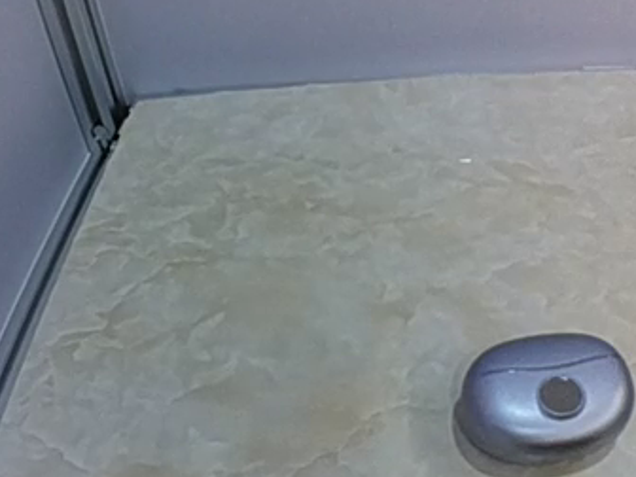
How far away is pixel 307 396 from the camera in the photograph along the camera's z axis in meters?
0.25

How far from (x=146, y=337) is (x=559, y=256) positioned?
191mm

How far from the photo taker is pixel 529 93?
1.283 ft

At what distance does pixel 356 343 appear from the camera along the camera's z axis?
26.4cm

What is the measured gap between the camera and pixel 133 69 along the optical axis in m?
0.46

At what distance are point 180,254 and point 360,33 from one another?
8.34 inches

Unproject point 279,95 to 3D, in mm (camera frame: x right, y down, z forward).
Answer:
(-25, -94, 418)

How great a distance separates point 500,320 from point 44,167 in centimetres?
30.4

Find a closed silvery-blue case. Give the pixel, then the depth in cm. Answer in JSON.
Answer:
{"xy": [547, 400], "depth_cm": 20.3}

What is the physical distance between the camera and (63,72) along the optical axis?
426mm

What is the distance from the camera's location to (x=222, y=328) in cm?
27.6

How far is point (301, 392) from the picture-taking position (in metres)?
0.25

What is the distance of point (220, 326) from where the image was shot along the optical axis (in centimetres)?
27.8

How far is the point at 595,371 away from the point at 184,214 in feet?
0.72

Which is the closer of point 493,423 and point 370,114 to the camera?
point 493,423

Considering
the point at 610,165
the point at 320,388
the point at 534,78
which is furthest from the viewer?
the point at 534,78

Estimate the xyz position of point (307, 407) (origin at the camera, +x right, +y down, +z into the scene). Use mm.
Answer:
(-4, 65, 243)

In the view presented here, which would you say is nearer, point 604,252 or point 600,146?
point 604,252
